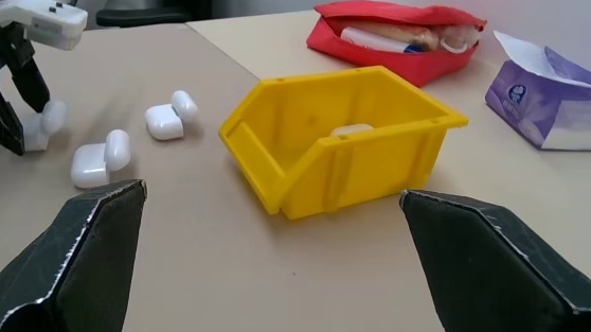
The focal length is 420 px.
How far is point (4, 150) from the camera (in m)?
0.378
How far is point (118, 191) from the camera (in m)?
0.083
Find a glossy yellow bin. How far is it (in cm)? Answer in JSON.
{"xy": [302, 170], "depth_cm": 28.9}
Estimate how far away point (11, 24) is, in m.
0.335
